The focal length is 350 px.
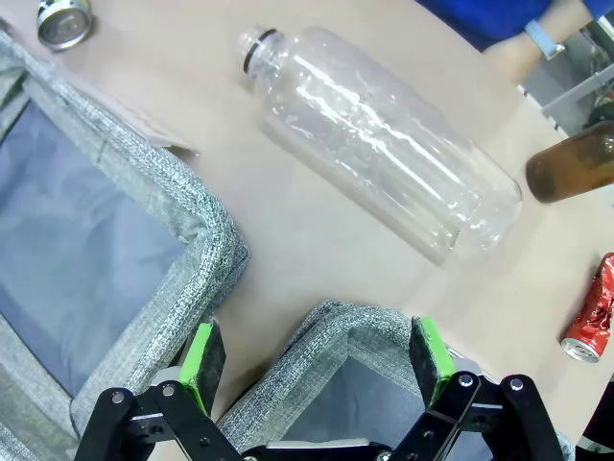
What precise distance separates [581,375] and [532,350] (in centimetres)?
10.6

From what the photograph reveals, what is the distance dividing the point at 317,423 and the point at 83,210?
239 millimetres

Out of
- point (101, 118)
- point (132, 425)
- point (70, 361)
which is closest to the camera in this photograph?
point (132, 425)

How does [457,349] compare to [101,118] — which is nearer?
[101,118]

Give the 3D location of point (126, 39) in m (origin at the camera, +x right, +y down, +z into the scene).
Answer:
(-0.172, -0.187, 0.259)

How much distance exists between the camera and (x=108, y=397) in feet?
0.28

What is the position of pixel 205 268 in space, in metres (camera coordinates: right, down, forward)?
(-0.045, 0.013, 0.148)

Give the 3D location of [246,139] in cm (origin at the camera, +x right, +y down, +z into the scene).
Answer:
(-4.8, -7.7, 26.2)

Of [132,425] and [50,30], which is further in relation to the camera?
[50,30]

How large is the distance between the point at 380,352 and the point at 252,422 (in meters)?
0.11

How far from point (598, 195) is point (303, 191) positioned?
370 millimetres

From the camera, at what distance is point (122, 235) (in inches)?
9.02

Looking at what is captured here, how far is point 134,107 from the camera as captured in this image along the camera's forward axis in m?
0.25

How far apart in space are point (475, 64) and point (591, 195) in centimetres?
21.2

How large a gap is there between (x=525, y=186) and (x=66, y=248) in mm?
416

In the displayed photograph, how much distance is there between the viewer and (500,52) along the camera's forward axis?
1.125 feet

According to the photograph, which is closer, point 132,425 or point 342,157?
point 132,425

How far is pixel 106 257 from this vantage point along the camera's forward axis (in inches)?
8.91

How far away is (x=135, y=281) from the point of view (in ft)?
0.74

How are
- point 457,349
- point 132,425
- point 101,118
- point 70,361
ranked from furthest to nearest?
point 457,349 → point 70,361 → point 101,118 → point 132,425

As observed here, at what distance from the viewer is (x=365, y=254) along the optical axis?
0.26 meters

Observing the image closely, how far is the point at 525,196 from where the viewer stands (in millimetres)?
297

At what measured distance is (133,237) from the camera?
230 mm
